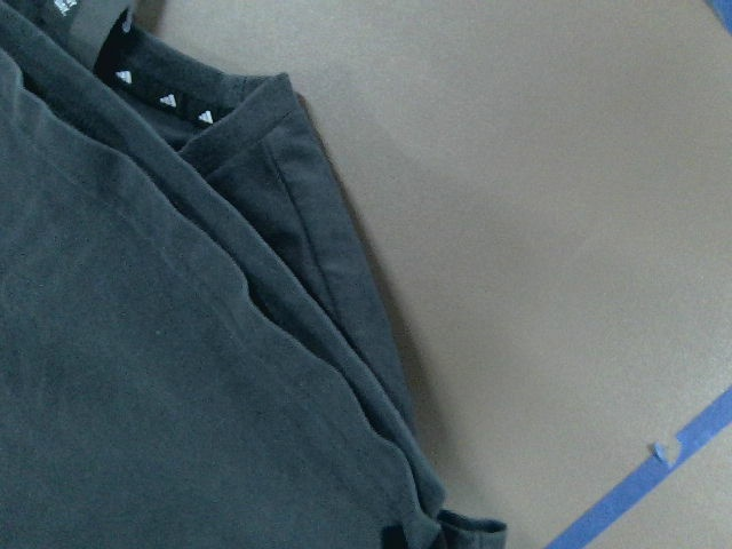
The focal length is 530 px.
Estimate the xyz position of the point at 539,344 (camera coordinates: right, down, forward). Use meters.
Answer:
(0.066, 0.028, 0.203)

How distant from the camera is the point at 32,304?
21.6cm

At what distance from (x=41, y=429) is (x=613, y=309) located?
234 mm

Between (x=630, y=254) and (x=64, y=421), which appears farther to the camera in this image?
(x=64, y=421)

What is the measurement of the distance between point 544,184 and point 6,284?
219 millimetres

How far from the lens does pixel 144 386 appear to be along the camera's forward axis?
21.0cm

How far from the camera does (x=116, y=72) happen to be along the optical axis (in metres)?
0.206

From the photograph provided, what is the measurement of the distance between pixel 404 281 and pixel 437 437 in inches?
2.51

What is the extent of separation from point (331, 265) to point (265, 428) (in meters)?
0.067

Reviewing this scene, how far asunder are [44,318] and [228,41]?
0.135 m

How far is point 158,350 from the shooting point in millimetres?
208

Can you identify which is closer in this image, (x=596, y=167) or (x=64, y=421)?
(x=596, y=167)

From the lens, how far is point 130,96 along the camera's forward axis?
0.680 ft

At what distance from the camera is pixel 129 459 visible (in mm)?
212

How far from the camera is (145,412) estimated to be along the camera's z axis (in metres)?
0.210

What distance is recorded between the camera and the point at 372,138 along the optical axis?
0.204 meters

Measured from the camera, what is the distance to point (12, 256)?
215 mm

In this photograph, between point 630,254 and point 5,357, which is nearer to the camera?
point 630,254

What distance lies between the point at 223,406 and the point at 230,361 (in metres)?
0.018

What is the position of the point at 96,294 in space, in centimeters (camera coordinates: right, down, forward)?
(-10.9, 0.9, 21.2)

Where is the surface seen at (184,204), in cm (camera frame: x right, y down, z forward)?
(-7.0, -2.6, 20.2)
